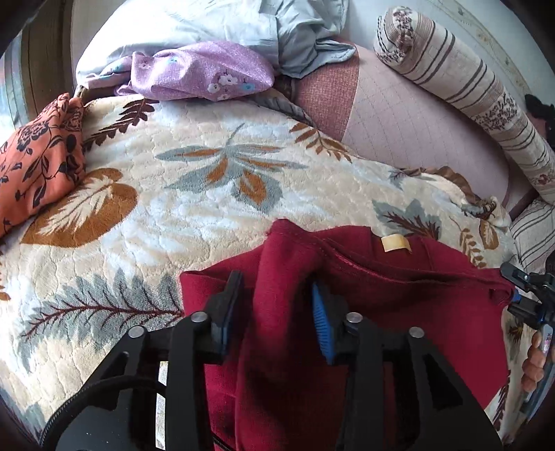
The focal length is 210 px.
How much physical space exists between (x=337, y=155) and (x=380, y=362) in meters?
0.307

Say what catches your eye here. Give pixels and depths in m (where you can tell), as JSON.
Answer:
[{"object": "striped bolster", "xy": [468, 90]}, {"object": "orange floral garment", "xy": [37, 156]}, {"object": "pink mattress cover", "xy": [409, 117], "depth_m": 0.311}, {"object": "leaf-patterned blanket", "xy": [194, 215], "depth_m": 0.184}, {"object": "tan label", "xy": [395, 243], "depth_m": 0.212}, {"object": "dark red fleece garment", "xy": [398, 284], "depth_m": 0.134}]

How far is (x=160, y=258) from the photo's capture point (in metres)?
0.151

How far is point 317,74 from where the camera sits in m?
0.303

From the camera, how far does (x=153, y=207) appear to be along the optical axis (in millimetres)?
177

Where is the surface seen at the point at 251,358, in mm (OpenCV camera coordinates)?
(-11, 65, 92)

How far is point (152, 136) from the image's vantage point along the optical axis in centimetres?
23.5

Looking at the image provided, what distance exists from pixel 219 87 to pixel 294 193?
0.605 ft

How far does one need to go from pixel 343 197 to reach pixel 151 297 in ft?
0.756

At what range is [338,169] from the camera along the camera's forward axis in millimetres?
285

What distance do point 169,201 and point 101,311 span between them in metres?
0.119

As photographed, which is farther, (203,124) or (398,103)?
(398,103)

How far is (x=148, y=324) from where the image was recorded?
0.400ft

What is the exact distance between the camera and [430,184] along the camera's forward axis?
13.82 inches

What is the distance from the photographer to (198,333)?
71 mm

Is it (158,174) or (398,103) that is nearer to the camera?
(158,174)

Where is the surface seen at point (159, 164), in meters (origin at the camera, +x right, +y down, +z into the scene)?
(-0.132, -0.072, 0.213)

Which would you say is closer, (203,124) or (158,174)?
(158,174)
